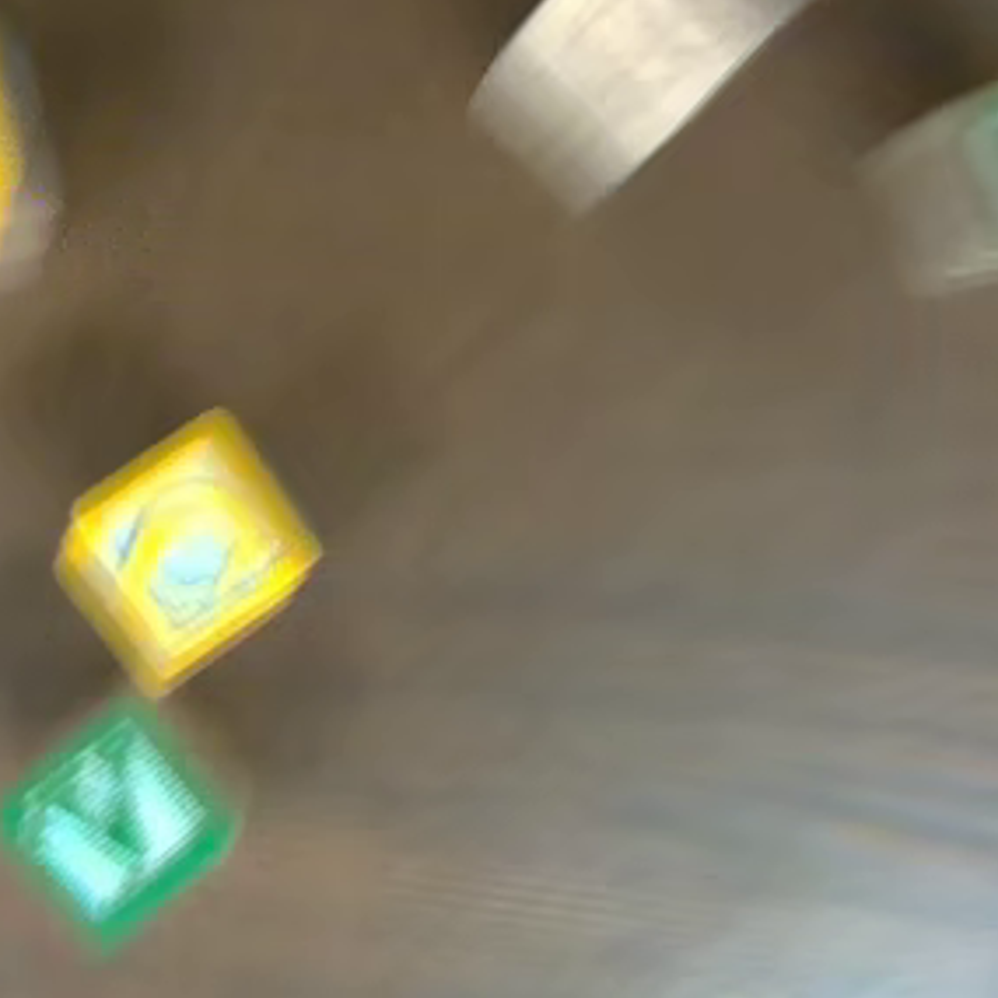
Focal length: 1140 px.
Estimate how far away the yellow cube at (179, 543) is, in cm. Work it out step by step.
Physical span ≈ 3.3 cm
Endpoints: (125, 469), (245, 633)
Apparent span = √((245 − 125)² + (633 − 469)²) = 203 px
Distance = focal length × physical span / apparent span = 1140 × 3.3 / 203 = 18.5 cm
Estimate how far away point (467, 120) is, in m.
0.214
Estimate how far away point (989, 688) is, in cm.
22.9
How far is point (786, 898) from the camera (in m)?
0.229
